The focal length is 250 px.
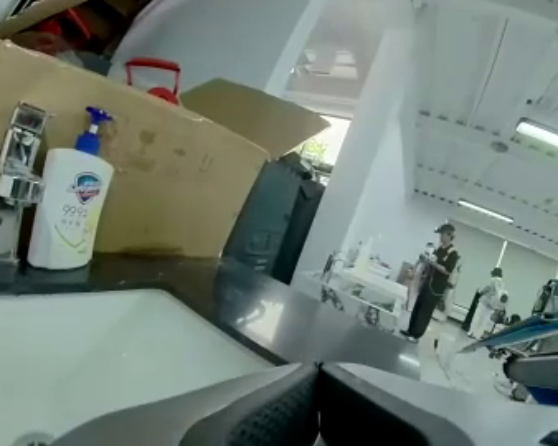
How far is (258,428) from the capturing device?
0.065 meters

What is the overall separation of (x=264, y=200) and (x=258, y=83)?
55.7 centimetres

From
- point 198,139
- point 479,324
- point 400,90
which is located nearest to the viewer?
point 198,139

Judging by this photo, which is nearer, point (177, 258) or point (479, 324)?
point (177, 258)

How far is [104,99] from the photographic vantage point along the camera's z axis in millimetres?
298

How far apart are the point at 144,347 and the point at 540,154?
4.003 m

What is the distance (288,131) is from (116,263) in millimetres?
537

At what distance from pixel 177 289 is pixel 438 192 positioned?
170.27 inches

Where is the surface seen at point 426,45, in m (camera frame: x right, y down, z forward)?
(1.244, -1.622, 1.747)

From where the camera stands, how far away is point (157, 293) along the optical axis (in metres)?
0.349

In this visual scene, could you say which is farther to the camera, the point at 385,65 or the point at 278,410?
the point at 385,65

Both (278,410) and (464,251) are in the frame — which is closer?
(278,410)

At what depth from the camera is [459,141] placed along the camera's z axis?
9.049 ft

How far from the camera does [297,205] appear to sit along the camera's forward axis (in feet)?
6.042

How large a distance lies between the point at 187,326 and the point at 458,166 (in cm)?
443.7

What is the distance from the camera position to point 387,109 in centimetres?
152.3

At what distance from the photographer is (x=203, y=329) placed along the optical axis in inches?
12.05

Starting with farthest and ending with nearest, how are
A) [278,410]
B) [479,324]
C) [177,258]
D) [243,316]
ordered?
[479,324] > [177,258] > [243,316] > [278,410]

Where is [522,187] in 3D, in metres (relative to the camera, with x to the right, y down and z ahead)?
(3.817, -0.659, 2.871)

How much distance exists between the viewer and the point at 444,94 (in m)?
2.337

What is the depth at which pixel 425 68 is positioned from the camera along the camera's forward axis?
210.7 centimetres

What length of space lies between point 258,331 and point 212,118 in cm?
68.8

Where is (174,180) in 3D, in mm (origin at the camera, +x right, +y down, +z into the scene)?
(-189, -77, 443)
